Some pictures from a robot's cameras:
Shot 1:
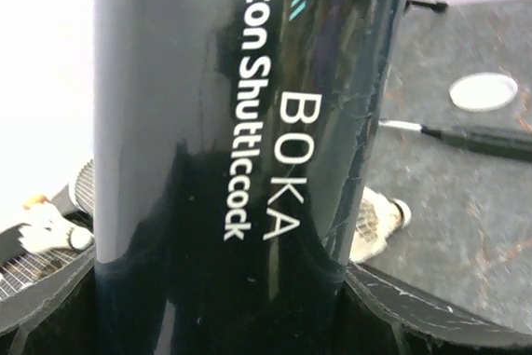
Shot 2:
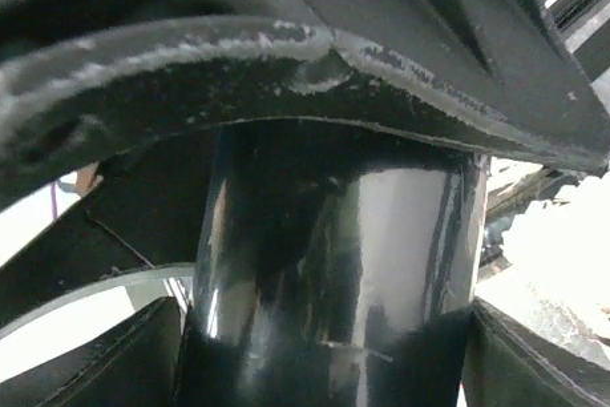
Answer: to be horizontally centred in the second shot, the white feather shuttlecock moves left.
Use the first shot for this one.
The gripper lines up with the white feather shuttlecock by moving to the right.
